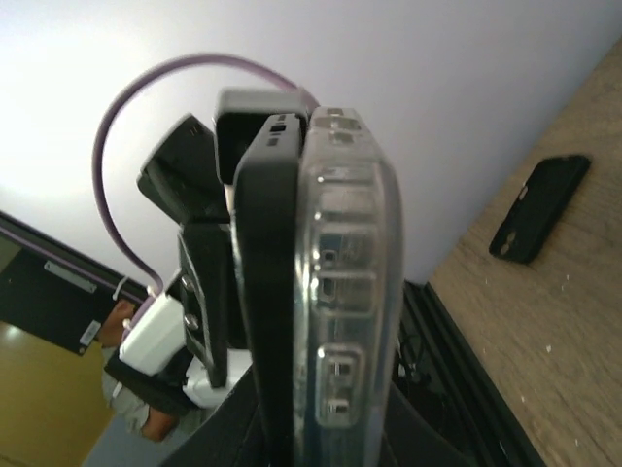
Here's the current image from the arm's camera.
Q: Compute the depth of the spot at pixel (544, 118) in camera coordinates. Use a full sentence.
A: The camera's distance to the spot at pixel (544, 118) comes out to 622 mm.
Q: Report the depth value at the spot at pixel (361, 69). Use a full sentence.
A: From where the picture was taken, the spot at pixel (361, 69) is about 604 mm away.
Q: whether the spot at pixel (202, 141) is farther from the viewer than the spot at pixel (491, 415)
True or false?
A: false
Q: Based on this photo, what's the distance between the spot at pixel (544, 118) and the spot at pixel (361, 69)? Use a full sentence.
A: The spot at pixel (544, 118) and the spot at pixel (361, 69) are 316 mm apart.
